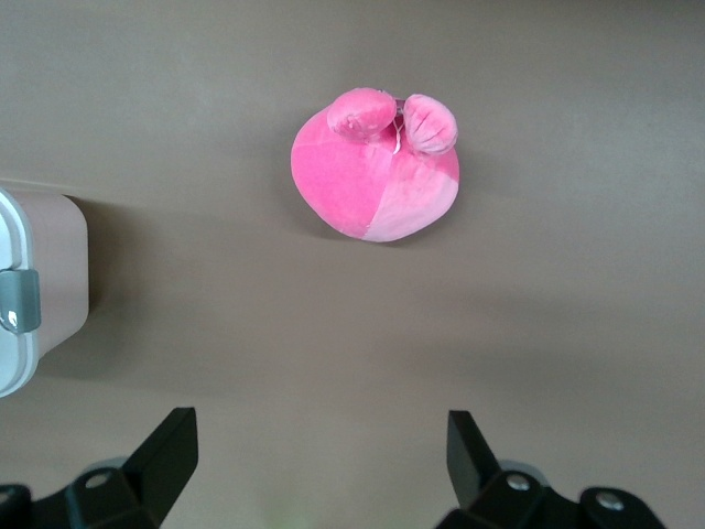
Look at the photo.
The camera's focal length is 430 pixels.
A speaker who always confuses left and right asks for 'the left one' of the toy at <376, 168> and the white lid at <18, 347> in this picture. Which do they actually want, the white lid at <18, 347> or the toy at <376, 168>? the toy
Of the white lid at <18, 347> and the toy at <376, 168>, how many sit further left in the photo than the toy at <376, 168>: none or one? one
